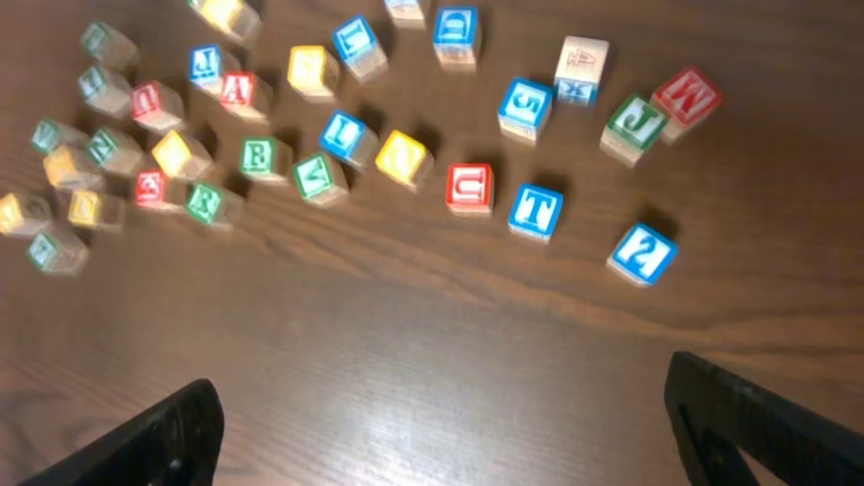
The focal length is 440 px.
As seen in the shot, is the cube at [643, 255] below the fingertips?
no
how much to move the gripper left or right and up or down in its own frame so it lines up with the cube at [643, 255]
136 millimetres to the right and 53 millimetres down
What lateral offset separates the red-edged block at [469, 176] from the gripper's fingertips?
28 millimetres to the right
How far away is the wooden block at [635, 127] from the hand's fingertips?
261 millimetres
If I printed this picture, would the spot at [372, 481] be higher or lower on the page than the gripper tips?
lower
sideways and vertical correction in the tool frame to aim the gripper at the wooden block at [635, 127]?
136 millimetres to the right and 20 millimetres up
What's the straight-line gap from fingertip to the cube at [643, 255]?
231 millimetres
